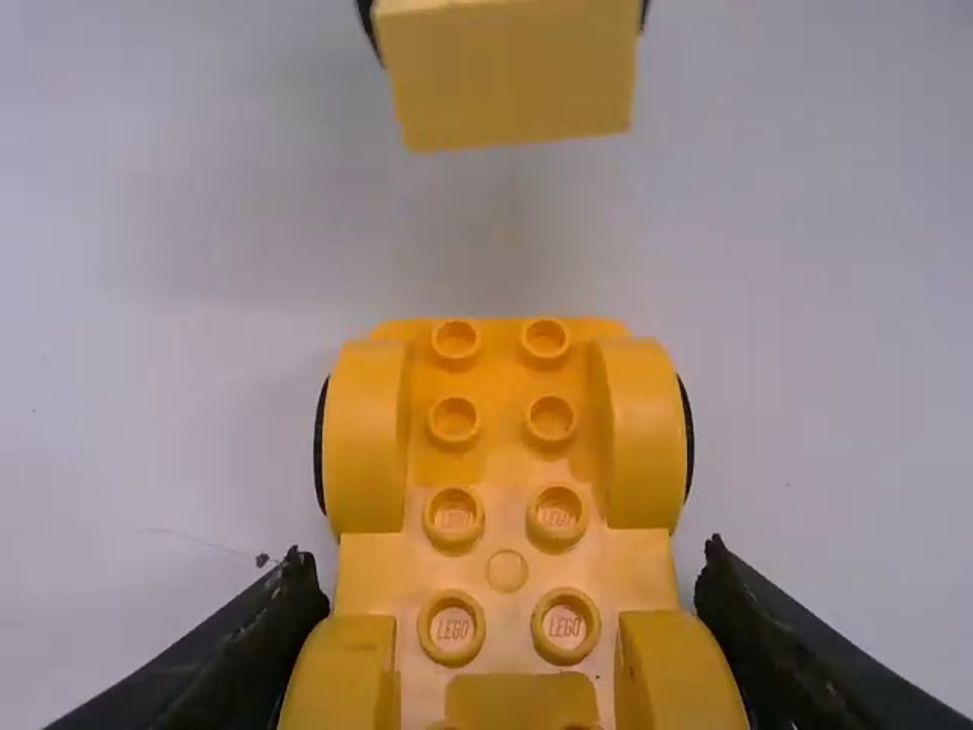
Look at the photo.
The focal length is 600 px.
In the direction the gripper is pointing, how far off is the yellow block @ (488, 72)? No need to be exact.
1 inch
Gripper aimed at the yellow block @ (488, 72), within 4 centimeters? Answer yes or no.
no
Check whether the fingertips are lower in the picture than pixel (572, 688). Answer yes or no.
no
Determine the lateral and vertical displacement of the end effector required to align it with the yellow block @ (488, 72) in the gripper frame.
0.2 centimeters to the left; 7.4 centimeters up
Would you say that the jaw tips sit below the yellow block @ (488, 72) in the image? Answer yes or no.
yes
